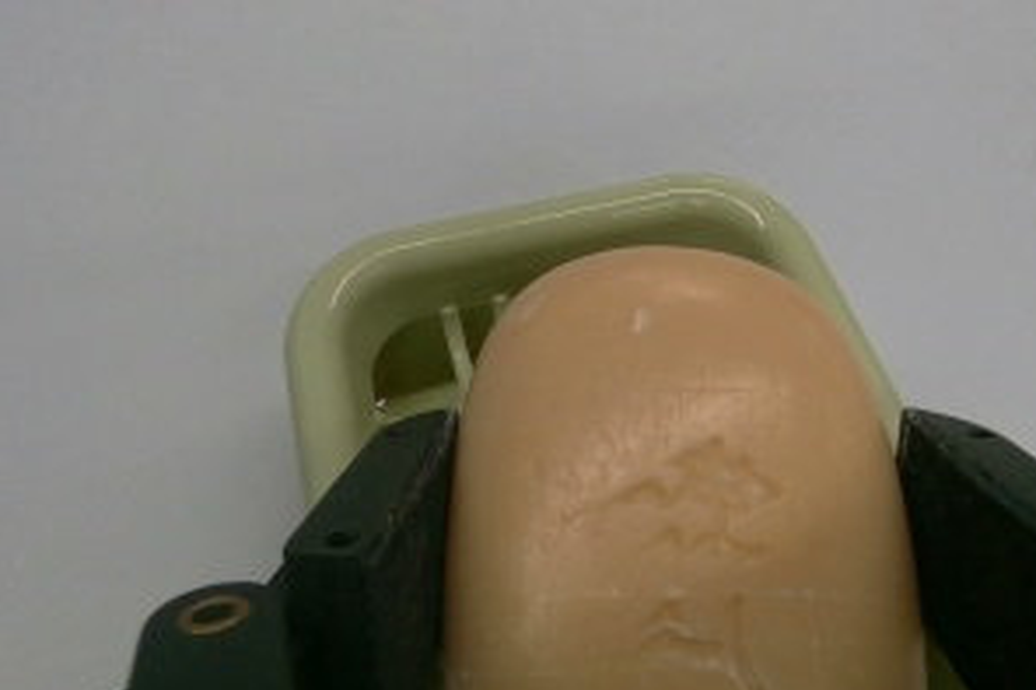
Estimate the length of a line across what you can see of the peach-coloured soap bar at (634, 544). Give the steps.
Actual span ≈ 5.1 cm
Edge pixels: (453, 544), (908, 544)
Span in pixels = 908 − 453 = 455 px
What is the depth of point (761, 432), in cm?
8.2
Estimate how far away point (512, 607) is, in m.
0.076
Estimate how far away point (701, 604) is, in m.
0.075
